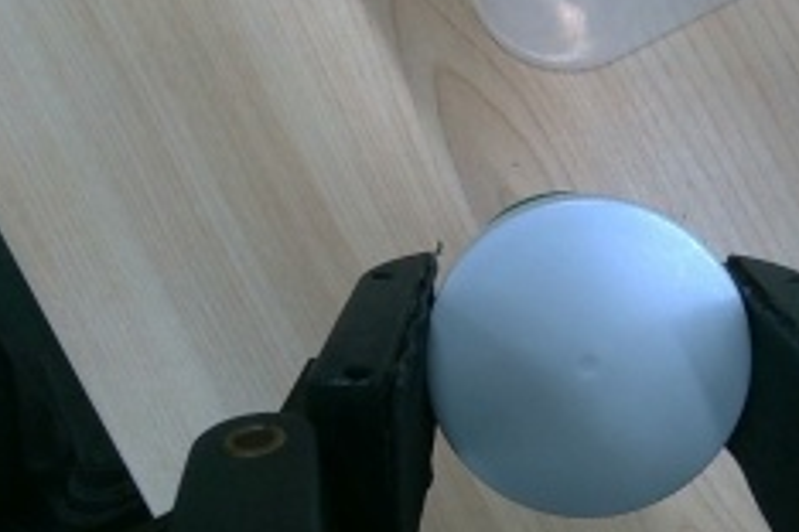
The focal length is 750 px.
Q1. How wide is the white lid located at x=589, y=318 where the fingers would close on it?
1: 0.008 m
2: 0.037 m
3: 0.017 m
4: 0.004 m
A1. 2

